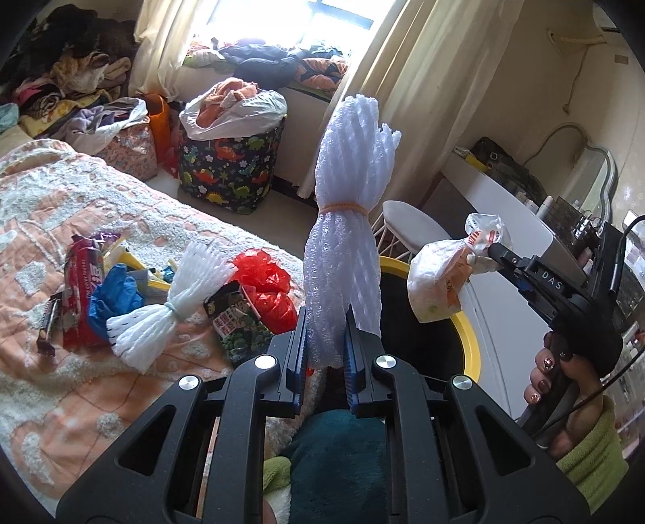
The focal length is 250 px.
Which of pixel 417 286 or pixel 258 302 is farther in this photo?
pixel 258 302

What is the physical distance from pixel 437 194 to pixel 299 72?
3.417 feet

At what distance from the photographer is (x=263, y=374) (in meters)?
0.073

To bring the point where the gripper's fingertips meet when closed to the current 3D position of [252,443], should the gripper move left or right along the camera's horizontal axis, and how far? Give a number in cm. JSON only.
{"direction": "left", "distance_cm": 1.7}

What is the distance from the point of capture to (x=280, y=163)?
53.49 inches

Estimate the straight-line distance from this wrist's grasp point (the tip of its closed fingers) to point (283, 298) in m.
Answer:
0.120

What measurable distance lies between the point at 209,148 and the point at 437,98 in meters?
1.084

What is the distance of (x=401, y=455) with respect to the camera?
4.3 centimetres

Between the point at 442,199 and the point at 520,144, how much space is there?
26.90 inches

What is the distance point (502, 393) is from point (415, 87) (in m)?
1.288

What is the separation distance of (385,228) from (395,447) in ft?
2.675

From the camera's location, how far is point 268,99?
0.923m

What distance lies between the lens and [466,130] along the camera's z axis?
1.069 metres

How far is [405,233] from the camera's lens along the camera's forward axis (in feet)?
2.498

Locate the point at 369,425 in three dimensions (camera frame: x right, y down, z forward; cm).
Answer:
(4.5, 16.0, 19.3)

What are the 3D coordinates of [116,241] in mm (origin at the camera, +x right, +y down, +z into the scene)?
(-250, -18, 224)

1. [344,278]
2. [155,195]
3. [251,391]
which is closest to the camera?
[251,391]

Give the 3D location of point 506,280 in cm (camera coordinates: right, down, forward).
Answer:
(51.3, 6.8, 55.3)

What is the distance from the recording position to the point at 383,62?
87.6cm

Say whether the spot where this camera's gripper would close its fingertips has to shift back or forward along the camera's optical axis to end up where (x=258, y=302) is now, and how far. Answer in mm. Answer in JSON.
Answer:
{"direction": "forward", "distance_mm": 96}

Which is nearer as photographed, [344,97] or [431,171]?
[344,97]

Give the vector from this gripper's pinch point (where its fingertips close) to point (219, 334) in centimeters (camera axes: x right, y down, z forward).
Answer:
(-9.4, 3.6, 7.4)

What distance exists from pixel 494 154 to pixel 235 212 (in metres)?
1.364

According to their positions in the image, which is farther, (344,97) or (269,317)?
(344,97)

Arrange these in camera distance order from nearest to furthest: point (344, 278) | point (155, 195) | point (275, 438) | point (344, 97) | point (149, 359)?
point (344, 278) → point (149, 359) → point (275, 438) → point (155, 195) → point (344, 97)

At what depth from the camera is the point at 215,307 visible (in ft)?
0.697

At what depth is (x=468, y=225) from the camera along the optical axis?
0.824ft
